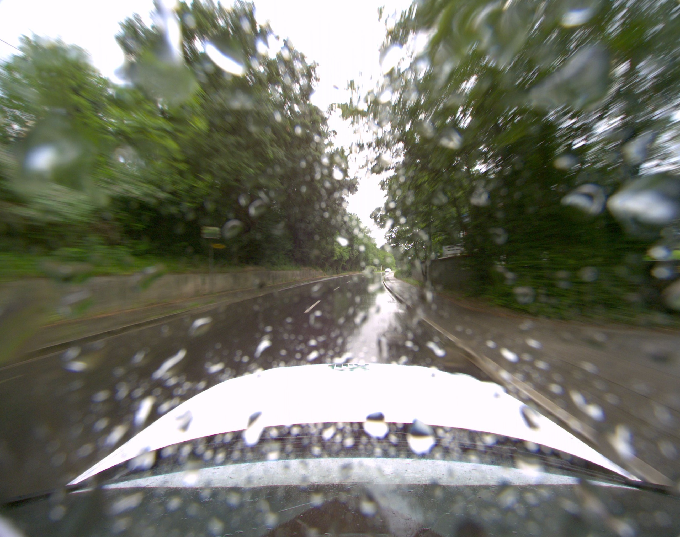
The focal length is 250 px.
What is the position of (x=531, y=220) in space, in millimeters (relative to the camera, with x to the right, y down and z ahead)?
(5733, -1393, 7805)

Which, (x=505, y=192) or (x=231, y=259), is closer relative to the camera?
(x=505, y=192)

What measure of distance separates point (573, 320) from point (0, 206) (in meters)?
14.4

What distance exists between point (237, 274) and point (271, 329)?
11.0m

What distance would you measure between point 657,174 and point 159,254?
17151 millimetres

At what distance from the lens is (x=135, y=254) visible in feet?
33.1

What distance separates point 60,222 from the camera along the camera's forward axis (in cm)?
690

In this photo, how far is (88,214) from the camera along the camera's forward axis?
7450mm

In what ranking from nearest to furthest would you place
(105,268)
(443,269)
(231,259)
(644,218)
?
(644,218)
(105,268)
(443,269)
(231,259)

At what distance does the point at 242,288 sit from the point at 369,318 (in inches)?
456

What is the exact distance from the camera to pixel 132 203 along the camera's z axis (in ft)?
30.7

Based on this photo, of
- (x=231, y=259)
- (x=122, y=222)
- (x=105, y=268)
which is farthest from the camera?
(x=231, y=259)

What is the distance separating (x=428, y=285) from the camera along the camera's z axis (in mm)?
16678

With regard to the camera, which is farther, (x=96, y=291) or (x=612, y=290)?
(x=96, y=291)

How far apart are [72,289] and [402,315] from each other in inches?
364

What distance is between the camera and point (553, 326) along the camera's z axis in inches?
244

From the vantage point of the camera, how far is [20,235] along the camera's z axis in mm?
6906

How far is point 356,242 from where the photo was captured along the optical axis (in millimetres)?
61133

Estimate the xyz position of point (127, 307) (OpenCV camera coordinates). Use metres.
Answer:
(-7.13, 1.33, 8.34)

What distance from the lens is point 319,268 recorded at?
130ft

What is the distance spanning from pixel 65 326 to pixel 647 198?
1514cm

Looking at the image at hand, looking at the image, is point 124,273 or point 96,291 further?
point 124,273

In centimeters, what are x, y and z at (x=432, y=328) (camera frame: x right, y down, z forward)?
(220, 153, 639)
